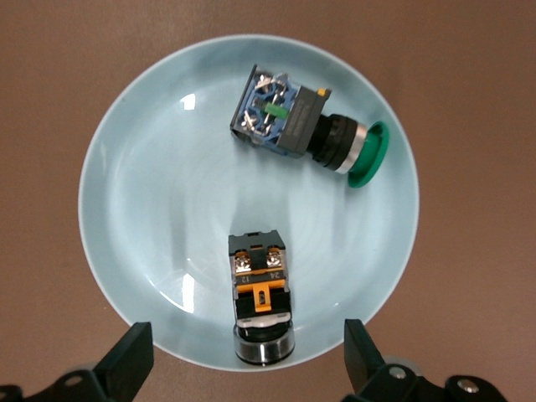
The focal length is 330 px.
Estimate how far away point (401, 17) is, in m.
0.19
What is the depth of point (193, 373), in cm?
20.6
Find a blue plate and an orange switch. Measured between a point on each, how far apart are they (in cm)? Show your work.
Blue plate: pixel (133, 209), depth ≈ 18.2 cm
Orange switch: pixel (260, 305), depth ≈ 16.4 cm
Gap in the image plane ≈ 8.7 cm
Depth gap = 18.2 - 16.4 = 1.8 cm
Straight-line distance = √(gap in the image plane² + depth gap²) = √(8.7² + 1.8²) = 8.9 cm
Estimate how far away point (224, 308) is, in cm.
19.8
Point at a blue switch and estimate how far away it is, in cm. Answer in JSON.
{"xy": [306, 125], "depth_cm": 16.1}
